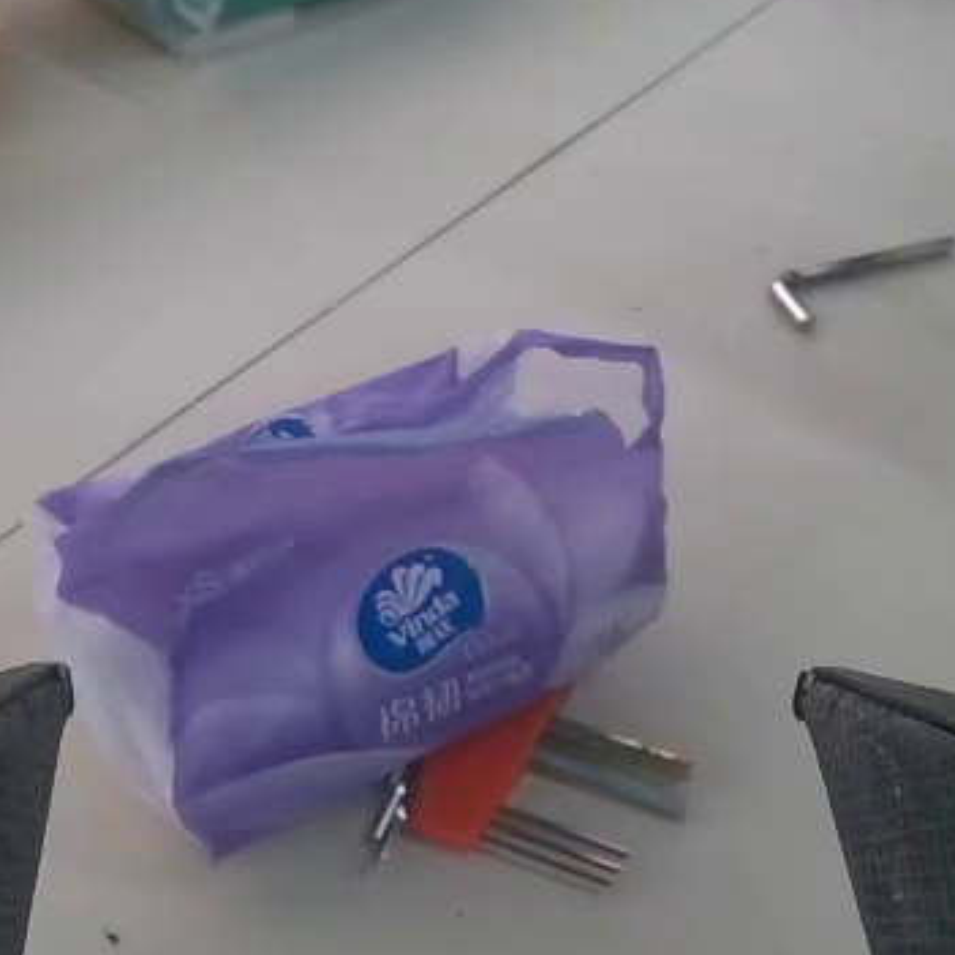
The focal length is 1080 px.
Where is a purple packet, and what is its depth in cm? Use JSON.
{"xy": [357, 578], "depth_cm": 21.1}
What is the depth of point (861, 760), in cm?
9.3
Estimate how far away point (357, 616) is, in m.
0.213
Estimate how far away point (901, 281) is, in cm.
34.7
